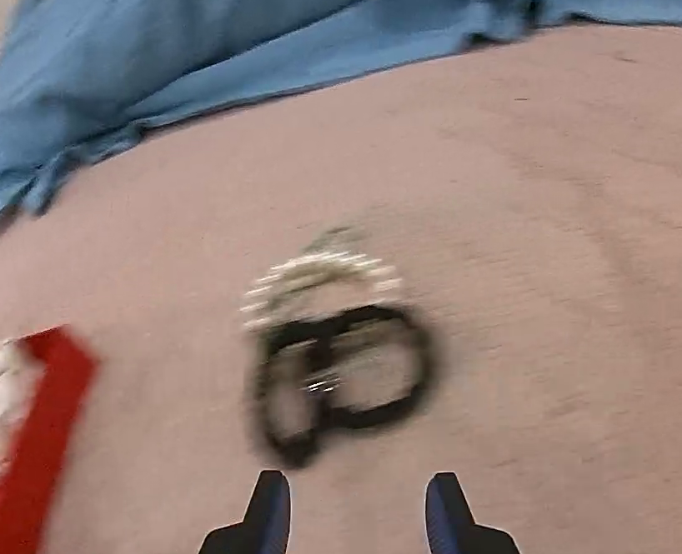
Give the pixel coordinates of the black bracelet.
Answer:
[348,379]

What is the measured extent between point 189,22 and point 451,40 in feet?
0.83

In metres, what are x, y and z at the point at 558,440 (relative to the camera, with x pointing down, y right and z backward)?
(0.054, 0.074, -0.156)

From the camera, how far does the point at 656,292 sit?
0.18 meters

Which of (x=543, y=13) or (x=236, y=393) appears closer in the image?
(x=236, y=393)

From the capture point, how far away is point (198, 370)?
24.7cm

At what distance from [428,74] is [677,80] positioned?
0.594 ft

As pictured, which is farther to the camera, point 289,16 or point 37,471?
point 289,16

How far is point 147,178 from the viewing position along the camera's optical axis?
0.44 m

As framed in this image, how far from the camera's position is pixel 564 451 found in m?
0.15

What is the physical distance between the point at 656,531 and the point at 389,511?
0.299ft

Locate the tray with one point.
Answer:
(46,409)

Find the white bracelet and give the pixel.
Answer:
[322,277]

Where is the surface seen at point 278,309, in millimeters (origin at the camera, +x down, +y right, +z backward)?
(16, -32, -256)

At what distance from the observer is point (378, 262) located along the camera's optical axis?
0.805 feet

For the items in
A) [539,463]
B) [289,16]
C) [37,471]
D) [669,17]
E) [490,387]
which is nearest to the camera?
[539,463]

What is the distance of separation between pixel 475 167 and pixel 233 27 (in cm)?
31.8

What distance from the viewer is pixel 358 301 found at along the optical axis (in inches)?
9.35

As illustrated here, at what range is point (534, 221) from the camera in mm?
228

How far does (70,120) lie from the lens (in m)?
0.54
